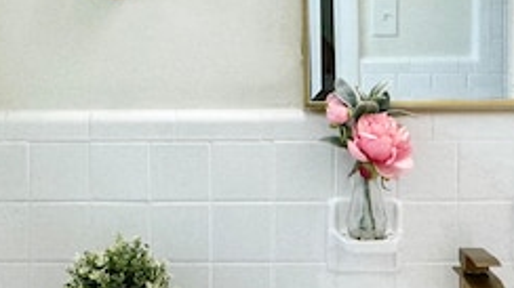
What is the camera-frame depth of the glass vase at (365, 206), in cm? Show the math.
Edges: (370, 177), (367, 241)
True size parallel to the image plane: about 11.5 cm
Size in pixels = sqrt((370 - 367)^2 + (241 - 177)^2) = 64 px
Focal length: about 900 px
Depth = focal length * true size / size in pixels = 900 * 11.5 / 64 = 161.7 cm
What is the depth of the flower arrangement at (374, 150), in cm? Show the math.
Edges: (341, 79), (375, 240)
True size parallel to the image plane: about 28.8 cm
Size in pixels = sqrt((375 - 341)^2 + (240 - 79)^2) = 165 px
Depth = focal length * true size / size in pixels = 900 * 28.8 / 165 = 157.1 cm
